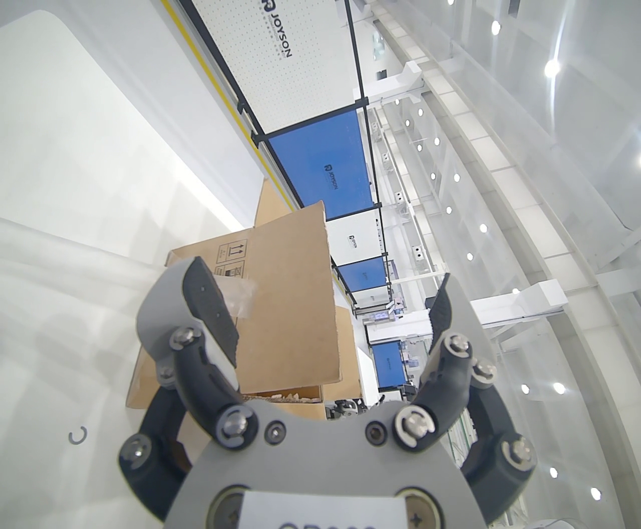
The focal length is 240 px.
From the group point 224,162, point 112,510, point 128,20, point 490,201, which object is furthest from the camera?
point 490,201

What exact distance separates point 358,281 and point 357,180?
2.559 meters

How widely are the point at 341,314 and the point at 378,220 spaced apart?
3079 mm

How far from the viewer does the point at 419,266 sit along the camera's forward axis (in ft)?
21.415

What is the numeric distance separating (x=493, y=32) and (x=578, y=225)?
420.0cm

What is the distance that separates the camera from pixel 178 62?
1418mm

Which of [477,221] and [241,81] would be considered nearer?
[241,81]

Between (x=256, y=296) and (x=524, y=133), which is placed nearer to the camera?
(x=256, y=296)

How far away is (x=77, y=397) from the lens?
0.234 metres

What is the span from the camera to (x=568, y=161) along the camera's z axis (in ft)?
12.220

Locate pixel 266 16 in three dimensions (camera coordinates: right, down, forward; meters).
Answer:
(-0.436, -1.765, 1.586)

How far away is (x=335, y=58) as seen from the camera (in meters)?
1.849

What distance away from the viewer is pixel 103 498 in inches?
8.93

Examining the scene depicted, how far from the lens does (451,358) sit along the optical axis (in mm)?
77

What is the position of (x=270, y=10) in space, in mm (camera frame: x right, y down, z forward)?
(-406, -1782, 1556)

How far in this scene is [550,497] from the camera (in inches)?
168.16

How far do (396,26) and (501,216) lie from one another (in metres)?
6.807

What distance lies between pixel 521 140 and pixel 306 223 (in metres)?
6.218

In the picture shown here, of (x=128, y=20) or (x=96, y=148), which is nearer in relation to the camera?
(x=96, y=148)

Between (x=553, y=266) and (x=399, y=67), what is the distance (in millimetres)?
6992

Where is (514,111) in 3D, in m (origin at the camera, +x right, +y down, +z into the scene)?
(3.730, -3.064, 4.487)

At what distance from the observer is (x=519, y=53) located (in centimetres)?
399.4

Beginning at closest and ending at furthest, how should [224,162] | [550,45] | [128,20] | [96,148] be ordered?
1. [96,148]
2. [128,20]
3. [224,162]
4. [550,45]
